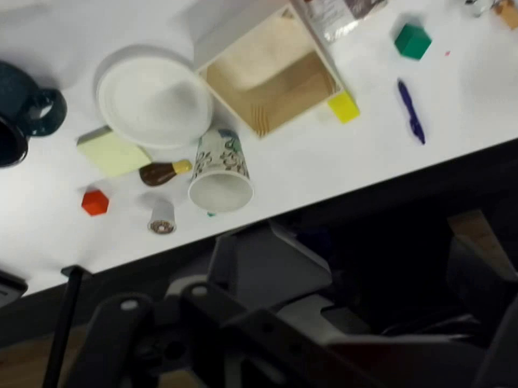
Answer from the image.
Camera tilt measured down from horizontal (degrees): 39
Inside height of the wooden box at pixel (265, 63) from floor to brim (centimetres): 6
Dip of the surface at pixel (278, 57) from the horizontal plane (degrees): 1
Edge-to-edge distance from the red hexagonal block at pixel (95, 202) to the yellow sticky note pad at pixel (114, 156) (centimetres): 5
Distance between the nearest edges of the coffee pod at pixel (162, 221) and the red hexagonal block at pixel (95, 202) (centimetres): 7
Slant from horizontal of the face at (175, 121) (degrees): 11
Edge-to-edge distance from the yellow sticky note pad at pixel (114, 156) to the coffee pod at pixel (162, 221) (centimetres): 8
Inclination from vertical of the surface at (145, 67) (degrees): 79
